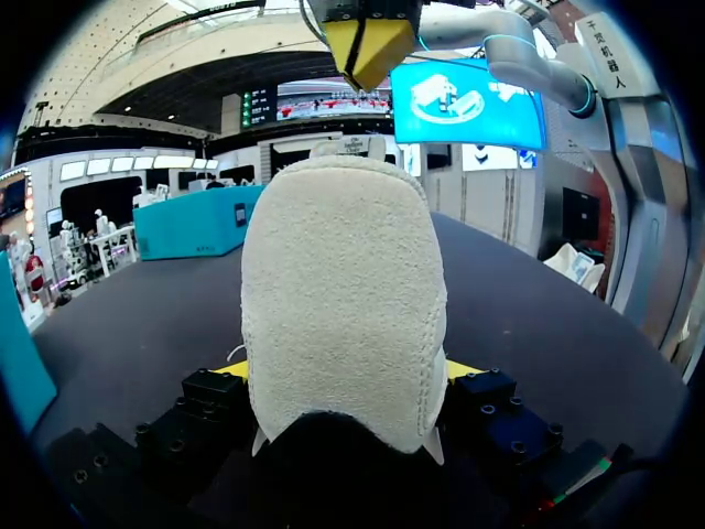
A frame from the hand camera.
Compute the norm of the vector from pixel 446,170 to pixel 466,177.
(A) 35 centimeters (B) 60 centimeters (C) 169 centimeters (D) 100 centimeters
B
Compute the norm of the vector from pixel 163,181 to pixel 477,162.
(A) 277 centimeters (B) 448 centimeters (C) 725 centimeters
C
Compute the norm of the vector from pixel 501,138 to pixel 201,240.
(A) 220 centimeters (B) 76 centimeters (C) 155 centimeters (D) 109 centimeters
C
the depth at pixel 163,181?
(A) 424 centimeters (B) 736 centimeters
A
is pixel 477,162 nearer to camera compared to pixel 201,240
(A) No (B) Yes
A
